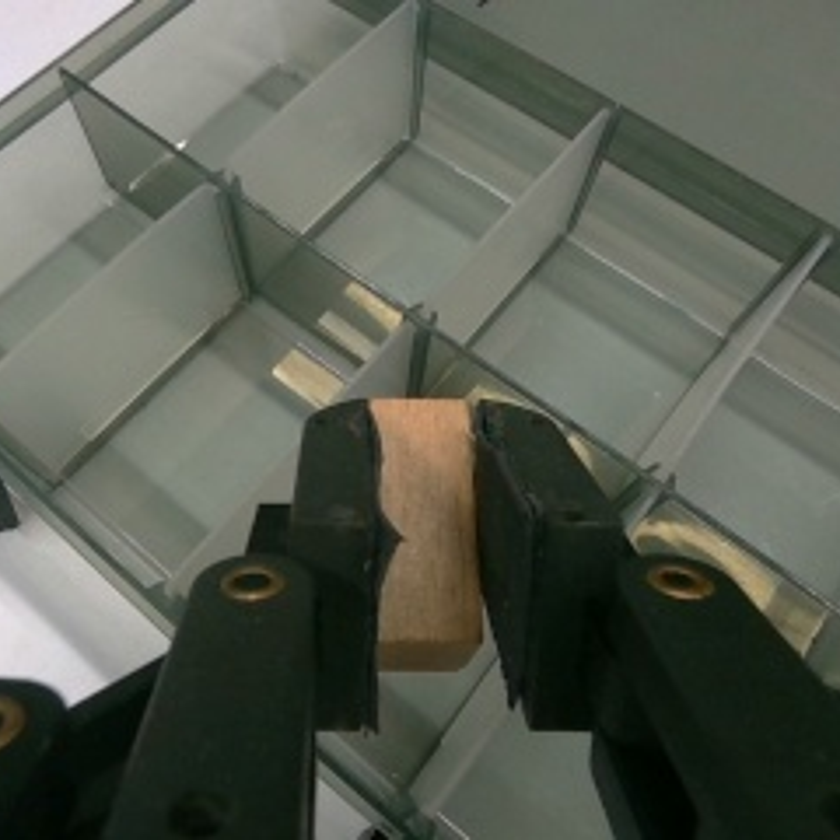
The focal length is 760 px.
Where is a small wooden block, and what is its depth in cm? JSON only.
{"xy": [428, 540], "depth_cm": 9.4}
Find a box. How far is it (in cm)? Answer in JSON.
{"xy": [197, 330], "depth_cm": 17.4}
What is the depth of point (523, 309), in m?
0.18
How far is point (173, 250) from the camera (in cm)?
14.7
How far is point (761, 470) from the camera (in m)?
0.16
